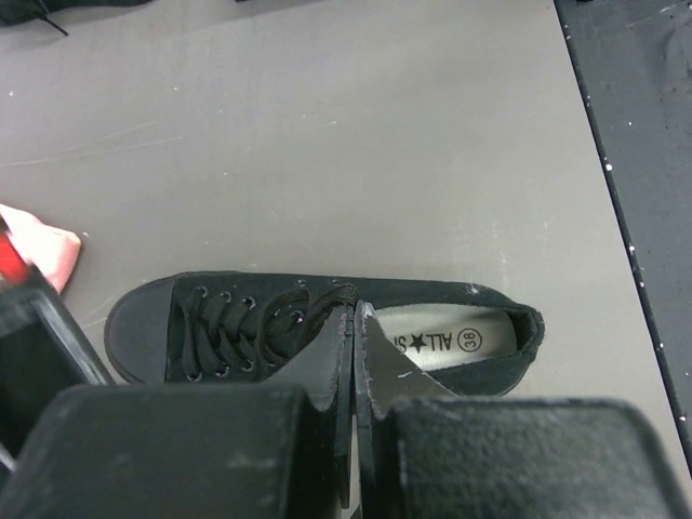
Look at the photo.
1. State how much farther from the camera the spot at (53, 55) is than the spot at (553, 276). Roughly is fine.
146 mm
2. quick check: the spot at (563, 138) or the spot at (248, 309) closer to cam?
the spot at (248, 309)
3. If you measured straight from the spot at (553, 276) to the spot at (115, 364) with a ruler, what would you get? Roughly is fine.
267 mm
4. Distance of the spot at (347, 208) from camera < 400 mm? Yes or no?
yes
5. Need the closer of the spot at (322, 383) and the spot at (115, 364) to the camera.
the spot at (322, 383)
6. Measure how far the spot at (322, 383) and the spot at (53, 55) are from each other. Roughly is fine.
474 mm
